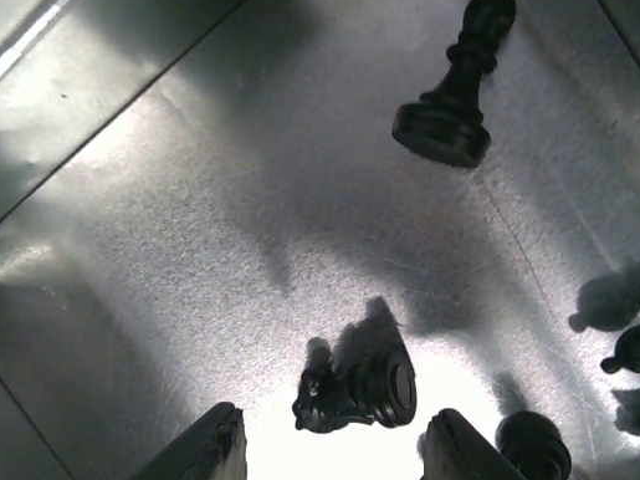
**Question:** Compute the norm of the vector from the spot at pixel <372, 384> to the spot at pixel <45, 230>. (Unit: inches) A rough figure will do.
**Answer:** approximately 4 inches

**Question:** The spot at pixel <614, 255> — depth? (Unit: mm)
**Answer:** approximately 104 millimeters

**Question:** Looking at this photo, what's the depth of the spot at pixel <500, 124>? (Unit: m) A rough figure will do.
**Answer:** approximately 0.11 meters

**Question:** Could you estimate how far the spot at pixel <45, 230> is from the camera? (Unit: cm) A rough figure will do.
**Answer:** approximately 14 centimeters

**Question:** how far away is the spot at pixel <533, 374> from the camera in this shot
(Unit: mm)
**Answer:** approximately 112 millimeters

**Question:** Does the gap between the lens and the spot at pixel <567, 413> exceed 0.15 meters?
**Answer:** no

